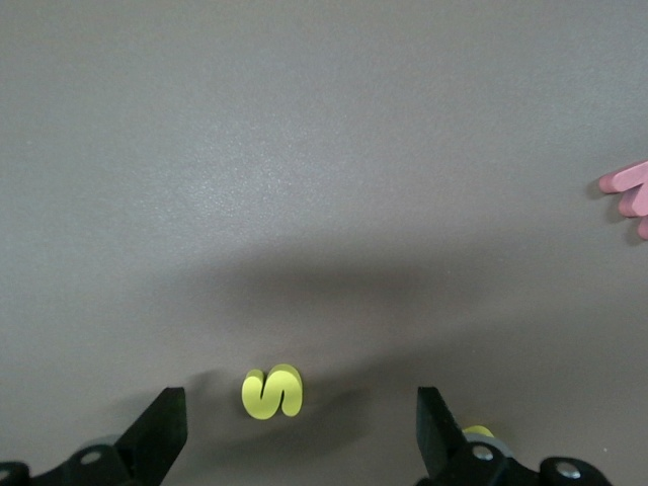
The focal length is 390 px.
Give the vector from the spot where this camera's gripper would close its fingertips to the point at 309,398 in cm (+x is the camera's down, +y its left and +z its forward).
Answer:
(0.2, -0.3, 0.3)

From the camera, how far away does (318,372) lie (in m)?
0.17

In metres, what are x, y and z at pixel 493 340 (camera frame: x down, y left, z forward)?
(0.040, -0.072, 0.169)

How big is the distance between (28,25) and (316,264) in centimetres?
14.9

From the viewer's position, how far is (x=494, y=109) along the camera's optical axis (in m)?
0.17

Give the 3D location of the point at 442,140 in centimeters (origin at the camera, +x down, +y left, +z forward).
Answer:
(-4.5, -4.9, 16.4)

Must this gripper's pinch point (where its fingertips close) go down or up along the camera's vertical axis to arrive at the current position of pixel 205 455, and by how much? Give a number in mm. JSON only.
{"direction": "down", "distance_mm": 26}

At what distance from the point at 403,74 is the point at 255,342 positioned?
0.13 metres

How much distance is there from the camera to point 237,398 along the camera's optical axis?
0.17m

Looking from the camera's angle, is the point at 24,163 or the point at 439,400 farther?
the point at 24,163

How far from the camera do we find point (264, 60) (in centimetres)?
16.0

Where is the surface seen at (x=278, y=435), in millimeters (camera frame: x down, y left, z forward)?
(81, 21, 167)

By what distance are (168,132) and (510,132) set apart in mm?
143

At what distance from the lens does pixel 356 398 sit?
16.8cm

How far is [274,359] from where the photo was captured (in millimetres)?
165

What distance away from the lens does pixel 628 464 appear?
174mm

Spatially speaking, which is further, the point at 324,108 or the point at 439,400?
the point at 324,108

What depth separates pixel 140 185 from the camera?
0.524 feet

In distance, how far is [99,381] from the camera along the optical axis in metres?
0.16

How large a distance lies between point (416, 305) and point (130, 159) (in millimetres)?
133

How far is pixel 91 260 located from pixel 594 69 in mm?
226

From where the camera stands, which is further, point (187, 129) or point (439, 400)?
point (187, 129)

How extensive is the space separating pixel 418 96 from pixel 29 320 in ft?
0.61

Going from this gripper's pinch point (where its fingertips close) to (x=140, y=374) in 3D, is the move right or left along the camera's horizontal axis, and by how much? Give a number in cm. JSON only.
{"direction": "left", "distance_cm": 6.8}

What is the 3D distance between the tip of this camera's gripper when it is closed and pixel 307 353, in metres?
0.02
